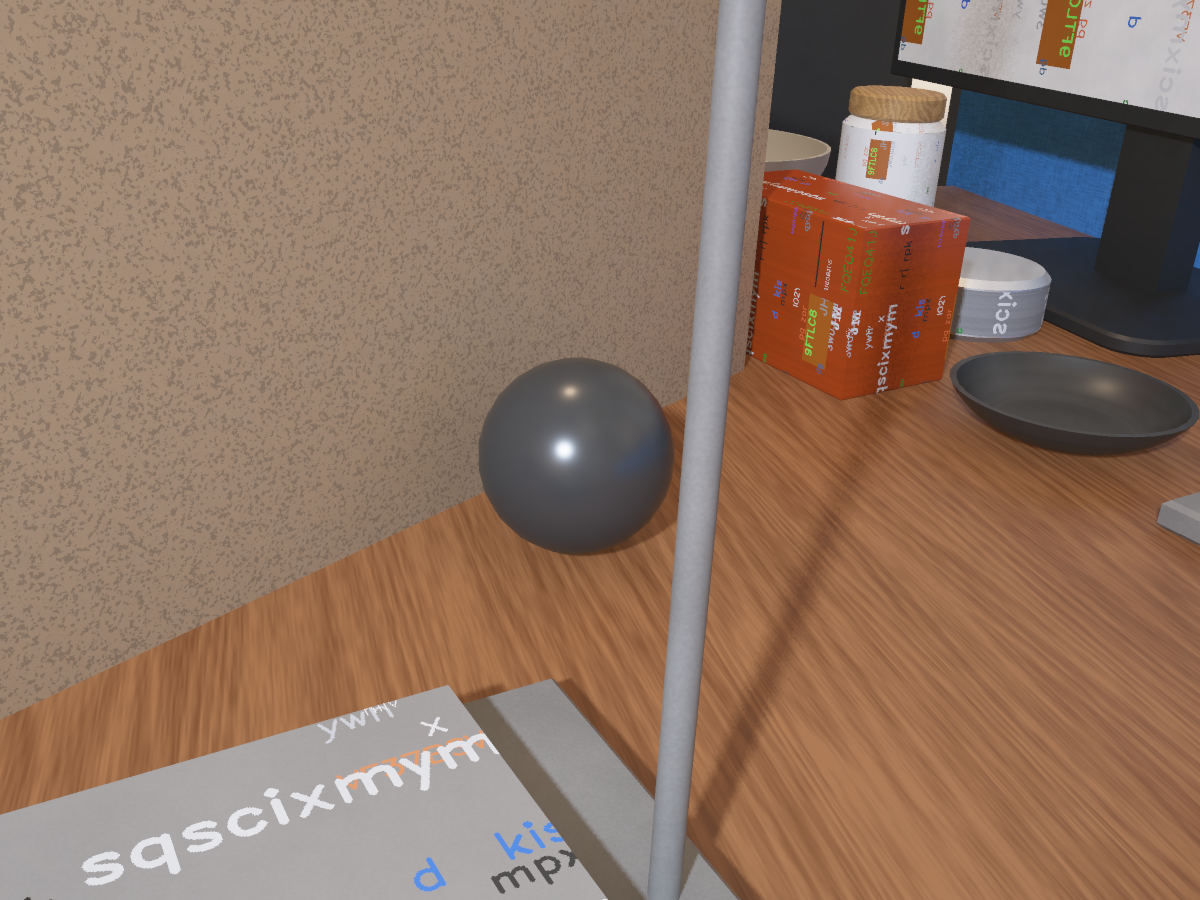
> Estimate how far from the lens the spot at pixel (426, 634) is.
Maybe 34.4 cm.
> ok so the box @ (852, 285) and the ball @ (576, 455), which one is further away from the camera in this shot
It's the box.
> Estimate how far from the lens the bowl @ (1072, 402) is.
The depth is 53.7 cm.
> depth of the spot at pixel (294, 783)
Approximately 24.5 cm.
> Tell me the distance between the camera and the spot at pixel (448, 406).
Depth: 40.4 cm.
